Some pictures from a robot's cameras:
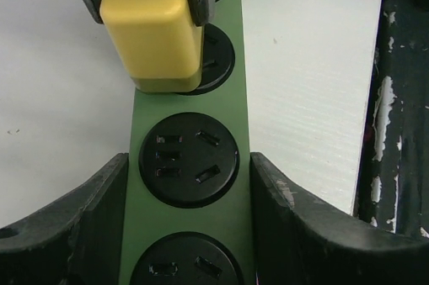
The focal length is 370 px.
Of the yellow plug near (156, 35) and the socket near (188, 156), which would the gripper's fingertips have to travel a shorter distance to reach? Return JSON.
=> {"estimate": "socket"}
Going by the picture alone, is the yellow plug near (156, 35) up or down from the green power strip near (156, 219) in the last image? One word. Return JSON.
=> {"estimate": "up"}
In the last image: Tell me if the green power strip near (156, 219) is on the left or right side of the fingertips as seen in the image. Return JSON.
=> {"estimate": "left"}
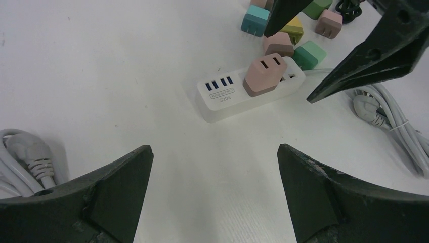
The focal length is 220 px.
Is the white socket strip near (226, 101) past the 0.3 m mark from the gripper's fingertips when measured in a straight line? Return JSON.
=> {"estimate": false}
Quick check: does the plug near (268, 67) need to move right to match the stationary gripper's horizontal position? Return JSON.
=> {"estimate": false}
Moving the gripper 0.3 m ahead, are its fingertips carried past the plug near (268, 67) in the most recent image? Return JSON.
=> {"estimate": true}
